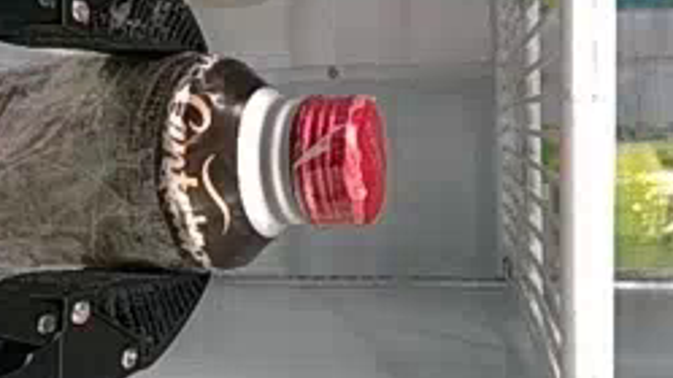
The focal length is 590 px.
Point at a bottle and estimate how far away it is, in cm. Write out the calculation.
Pixel: (109, 160)
Endpoints: (152, 60), (152, 265)
Size in the image = 265 - 60 = 205 px
Actual size ~ 5.8 cm
Depth = focal length * actual size / size in the image = 590 * 5.8 / 205 = 16.7 cm
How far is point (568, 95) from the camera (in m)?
0.174
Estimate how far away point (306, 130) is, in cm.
16.6
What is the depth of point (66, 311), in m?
0.124
